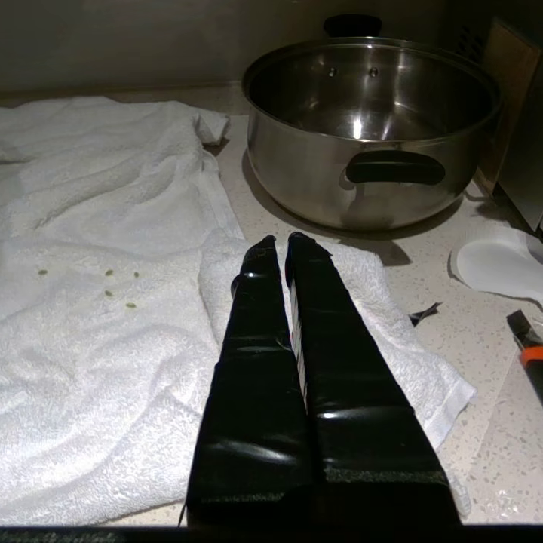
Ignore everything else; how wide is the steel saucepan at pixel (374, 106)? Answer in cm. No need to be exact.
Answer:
22 cm or so.
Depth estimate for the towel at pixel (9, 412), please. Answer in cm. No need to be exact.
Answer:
Depth: 34 cm.
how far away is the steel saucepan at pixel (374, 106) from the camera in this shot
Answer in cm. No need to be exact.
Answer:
Roughly 59 cm.
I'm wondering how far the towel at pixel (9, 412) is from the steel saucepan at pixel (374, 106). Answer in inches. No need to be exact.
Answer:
I'd say 20 in.
